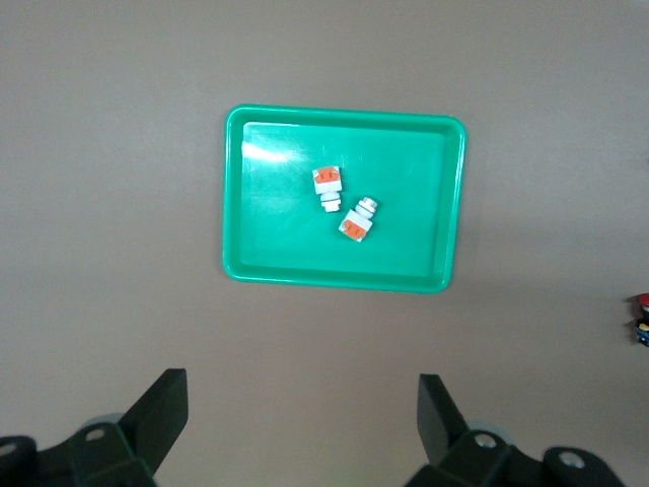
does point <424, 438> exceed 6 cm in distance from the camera yes
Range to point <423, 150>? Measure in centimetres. 57.0
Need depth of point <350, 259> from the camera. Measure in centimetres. 59.9
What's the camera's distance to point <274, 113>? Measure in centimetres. 54.6
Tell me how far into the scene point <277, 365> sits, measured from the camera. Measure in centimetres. 63.0
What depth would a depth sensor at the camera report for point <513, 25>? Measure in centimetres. 54.0
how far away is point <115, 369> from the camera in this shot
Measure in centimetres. 63.6
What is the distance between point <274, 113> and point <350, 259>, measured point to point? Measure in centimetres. 23.8
